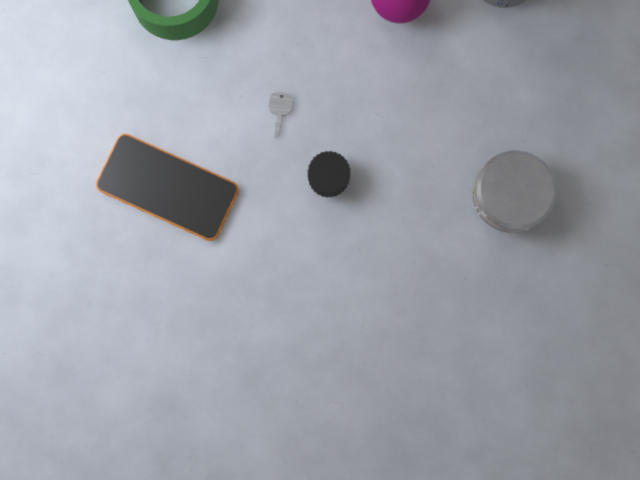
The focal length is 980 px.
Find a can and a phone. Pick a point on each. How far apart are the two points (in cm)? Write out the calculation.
Can: at (514, 191), depth ≈ 103.4 cm
Phone: at (167, 187), depth ≈ 105.9 cm
Gap in the image plane ≈ 36.9 cm
Depth gap = 105.9 - 103.4 = 2.5 cm
Straight-line distance = sqrt(gap in the image plane^2 + depth gap^2) = sqrt(36.9^2 + 2.5^2) = 37.0 cm
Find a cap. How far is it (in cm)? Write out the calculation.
Pixel: (328, 174)
Edge pixels: (329, 151), (329, 196)
Size in pixels = 196 - 151 = 45 px
Real size ≈ 4.8 cm
Distance = focal length * real size / size in pixels = 980 * 4.8 / 45 = 104.5 cm
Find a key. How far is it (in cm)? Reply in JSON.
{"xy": [280, 107], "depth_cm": 107.6}
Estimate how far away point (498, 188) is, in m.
1.03
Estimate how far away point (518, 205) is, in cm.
103.2
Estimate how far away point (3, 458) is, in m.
1.03
